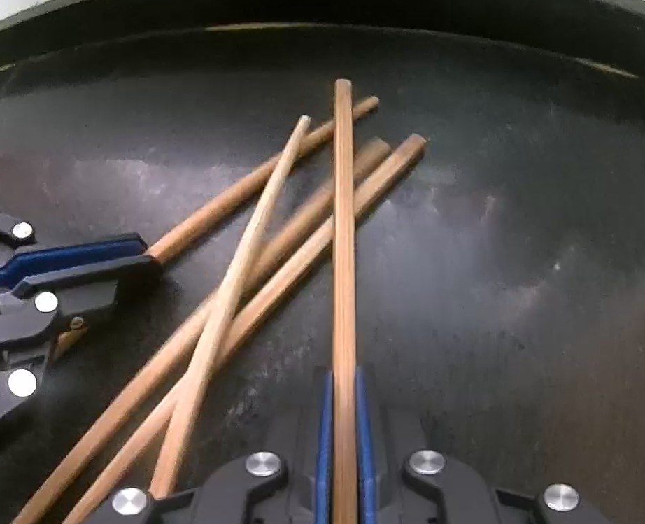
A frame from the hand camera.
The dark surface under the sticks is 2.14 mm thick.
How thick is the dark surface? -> 2.14 mm
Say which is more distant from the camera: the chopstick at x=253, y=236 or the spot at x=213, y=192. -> The spot at x=213, y=192
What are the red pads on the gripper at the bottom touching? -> The pads are blue, and they're on either side of a wooden stick.
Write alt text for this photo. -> Wooden sticks lie crossed on a dark, scuffed surface beside black and blue grippers.
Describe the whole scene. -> Several plain wooden sticks lie overlapping on a dark, scuffed surface with a curved rim at the back. A black gripper with blue pads at the bottom has a stick upright in the view between its jaws, and another similar gripper reaches in from the left.
